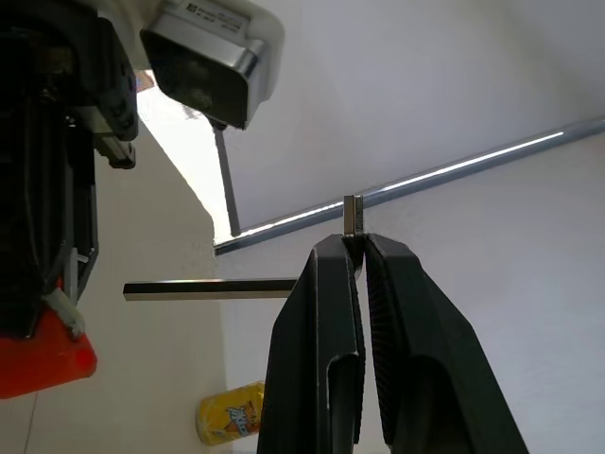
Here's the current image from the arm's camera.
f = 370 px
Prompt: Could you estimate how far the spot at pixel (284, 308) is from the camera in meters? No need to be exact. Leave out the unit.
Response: 0.07

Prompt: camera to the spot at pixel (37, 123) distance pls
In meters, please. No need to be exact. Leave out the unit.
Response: 0.10

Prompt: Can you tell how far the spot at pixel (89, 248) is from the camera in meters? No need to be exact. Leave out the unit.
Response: 0.13

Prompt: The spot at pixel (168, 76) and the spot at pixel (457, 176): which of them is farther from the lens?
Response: spot at pixel (457, 176)

